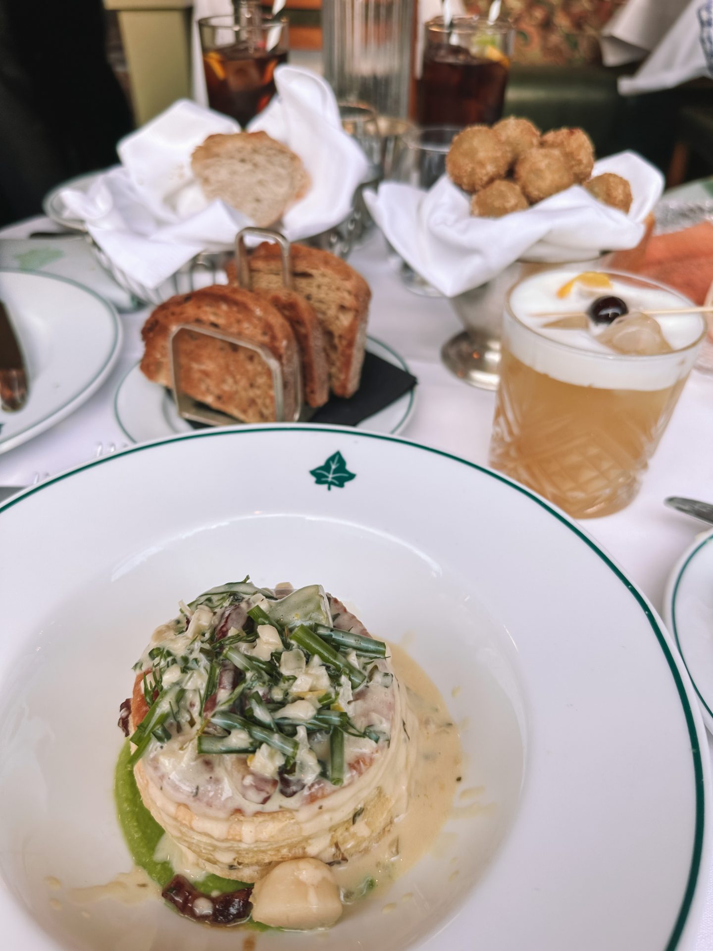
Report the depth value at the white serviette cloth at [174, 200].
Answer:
22.8 inches.
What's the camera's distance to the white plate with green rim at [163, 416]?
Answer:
18.1 inches.
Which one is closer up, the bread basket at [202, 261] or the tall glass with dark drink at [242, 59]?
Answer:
The bread basket.
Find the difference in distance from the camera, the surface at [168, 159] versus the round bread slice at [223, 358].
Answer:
4.6 inches.
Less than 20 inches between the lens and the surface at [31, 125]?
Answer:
No.
